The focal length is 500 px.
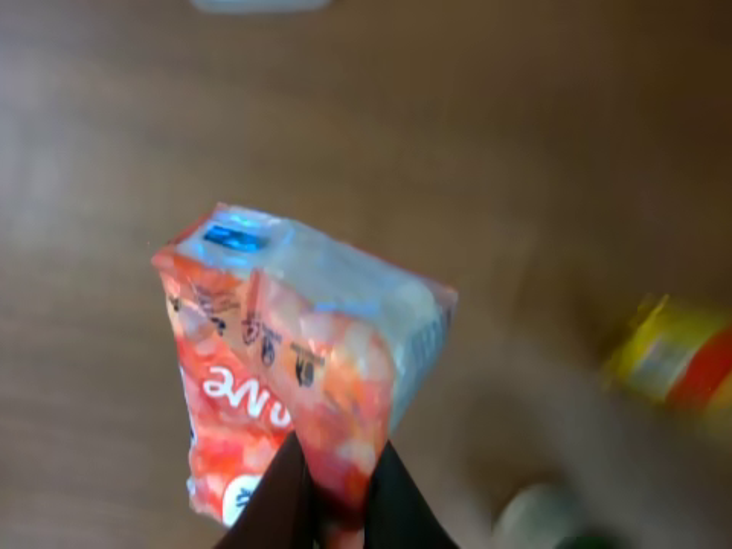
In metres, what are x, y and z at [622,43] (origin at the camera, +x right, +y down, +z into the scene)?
(0.164, -0.148, 0.322)

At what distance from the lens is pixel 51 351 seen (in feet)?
0.995

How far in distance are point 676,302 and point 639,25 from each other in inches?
7.12

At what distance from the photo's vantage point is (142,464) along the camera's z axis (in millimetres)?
312

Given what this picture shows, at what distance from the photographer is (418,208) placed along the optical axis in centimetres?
31.7

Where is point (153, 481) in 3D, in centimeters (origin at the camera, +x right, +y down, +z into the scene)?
(-13.9, 13.5, 31.4)

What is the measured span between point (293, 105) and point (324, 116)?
0.020 meters

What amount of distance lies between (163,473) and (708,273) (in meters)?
0.380

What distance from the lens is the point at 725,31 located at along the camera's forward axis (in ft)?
1.074

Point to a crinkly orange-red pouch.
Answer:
(292, 372)

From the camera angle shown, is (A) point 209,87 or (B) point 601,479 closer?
(A) point 209,87

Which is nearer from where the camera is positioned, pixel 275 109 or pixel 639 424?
pixel 275 109

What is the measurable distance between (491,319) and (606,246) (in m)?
0.088

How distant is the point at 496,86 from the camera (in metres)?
0.317

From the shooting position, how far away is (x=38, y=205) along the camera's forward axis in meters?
0.298

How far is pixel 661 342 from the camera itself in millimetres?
295

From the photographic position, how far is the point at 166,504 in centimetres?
31.5

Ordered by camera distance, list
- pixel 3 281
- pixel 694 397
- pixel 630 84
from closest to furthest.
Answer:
pixel 694 397 → pixel 3 281 → pixel 630 84
